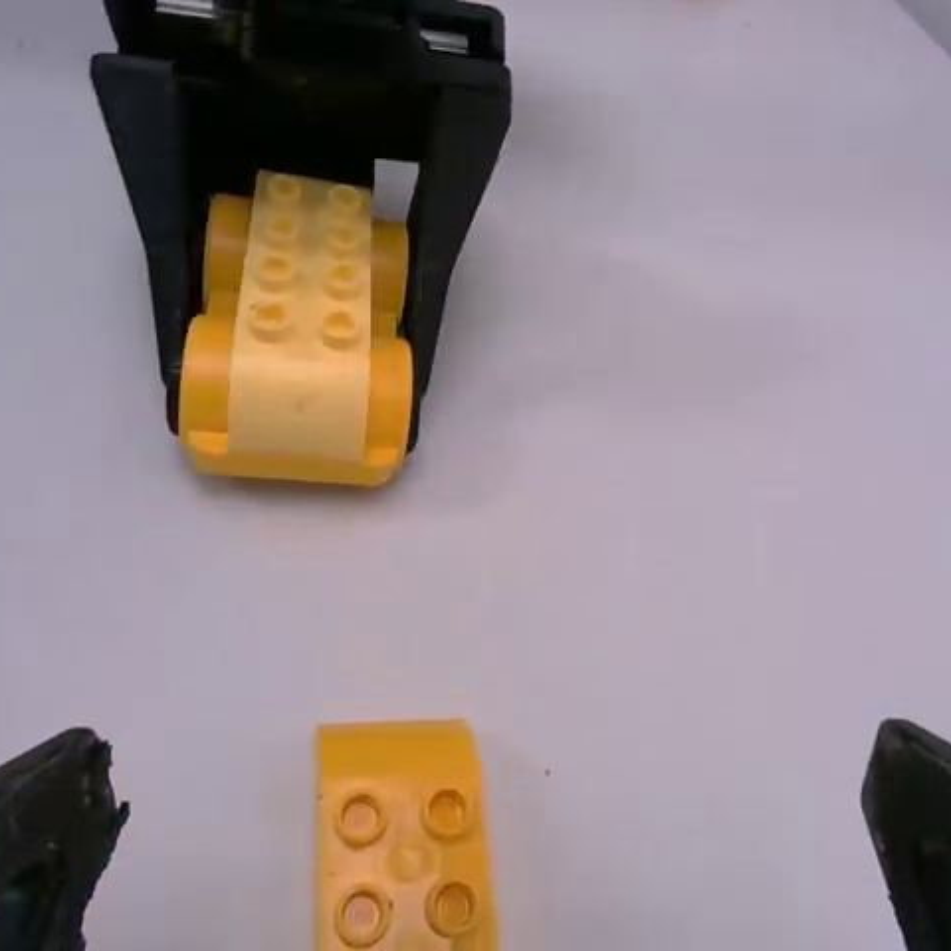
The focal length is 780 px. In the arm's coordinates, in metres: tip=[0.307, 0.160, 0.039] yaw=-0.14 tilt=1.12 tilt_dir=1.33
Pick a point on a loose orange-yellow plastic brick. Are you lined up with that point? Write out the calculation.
Loose orange-yellow plastic brick: pixel (405, 833)
Spot straight below the gripper: (425, 869)
Gap right in the picture ~ -0.004 m
Gap up in the picture ~ 0.007 m
Picture right, in the arm's axes = (cos(yaw), sin(yaw)) = (cos(-0.14), sin(-0.14)) = (0.990, -0.140)
Picture up, in the arm's axes = (-sin(yaw), cos(yaw)) = (0.140, 0.990)
Move = gap right * picture right + gap up * picture up = -0.004 * (0.990, -0.140) + 0.007 * (0.140, 0.990) = (-0.003, 0.007) m
New position = tip + move = (0.307, 0.160) + (-0.003, 0.007) = (0.304, 0.167) m
Length of the move = sqrt((-0.003)**2 + 0.007**2) = 0.008 m
Lined up (within 0.02 m)? 0.008 < 0.02, so yes
